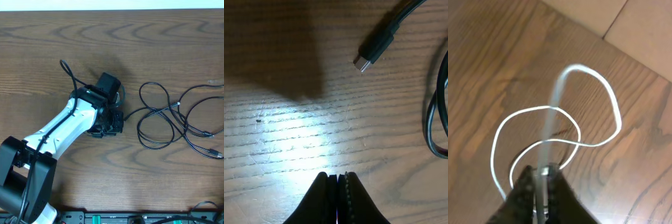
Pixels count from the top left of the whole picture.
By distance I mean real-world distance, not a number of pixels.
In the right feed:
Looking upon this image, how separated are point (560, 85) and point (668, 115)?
168mm

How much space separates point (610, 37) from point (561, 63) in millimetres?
84

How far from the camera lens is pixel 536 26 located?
1.048 feet

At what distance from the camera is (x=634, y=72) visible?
12.82 inches

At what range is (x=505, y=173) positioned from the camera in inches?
11.18

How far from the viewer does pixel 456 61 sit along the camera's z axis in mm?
298

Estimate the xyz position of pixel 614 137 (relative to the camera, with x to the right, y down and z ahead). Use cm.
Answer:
(7.9, 3.8, 30.9)

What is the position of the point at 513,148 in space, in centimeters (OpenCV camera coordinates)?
(-6.8, 5.4, 29.0)

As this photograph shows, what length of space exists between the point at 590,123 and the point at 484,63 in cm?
18.6

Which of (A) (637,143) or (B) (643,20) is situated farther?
(A) (637,143)

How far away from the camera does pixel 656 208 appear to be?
0.301 meters

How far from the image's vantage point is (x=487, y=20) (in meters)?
0.312

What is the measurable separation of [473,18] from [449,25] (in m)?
0.041

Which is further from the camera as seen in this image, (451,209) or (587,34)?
(587,34)

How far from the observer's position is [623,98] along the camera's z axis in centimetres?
31.8

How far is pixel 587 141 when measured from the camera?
303 millimetres
